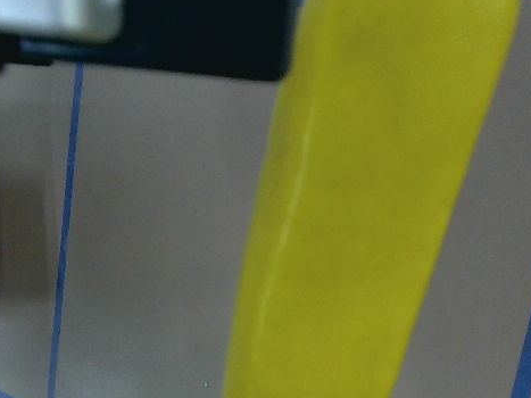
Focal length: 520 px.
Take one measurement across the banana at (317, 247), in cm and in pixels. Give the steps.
Real span ≈ 3.8 cm
Edge pixels: (251, 229), (427, 278)
Span in pixels = sqrt((427 - 251)^2 + (278 - 229)^2) = 183 px
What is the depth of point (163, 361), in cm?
45.6
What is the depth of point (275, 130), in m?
0.109
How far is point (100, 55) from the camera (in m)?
0.073
